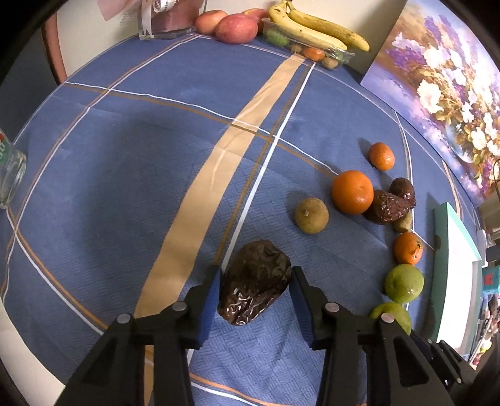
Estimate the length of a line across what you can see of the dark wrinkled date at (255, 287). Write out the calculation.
Physical size: about 3.3 cm
Endpoints: (230, 265), (273, 302)
Size in pixels = sqrt((273 - 230)^2 + (302 - 265)^2) = 57 px
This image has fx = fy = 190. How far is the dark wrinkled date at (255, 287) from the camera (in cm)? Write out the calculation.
Distance = focal length * physical size / size in pixels = 190 * 3.3 / 57 = 11.0 cm
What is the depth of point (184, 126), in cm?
15.6
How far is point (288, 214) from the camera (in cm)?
14.8
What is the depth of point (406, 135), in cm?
25.0
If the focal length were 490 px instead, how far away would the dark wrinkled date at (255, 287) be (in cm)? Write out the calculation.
Distance = focal length * physical size / size in pixels = 490 * 3.3 / 57 = 28.4 cm
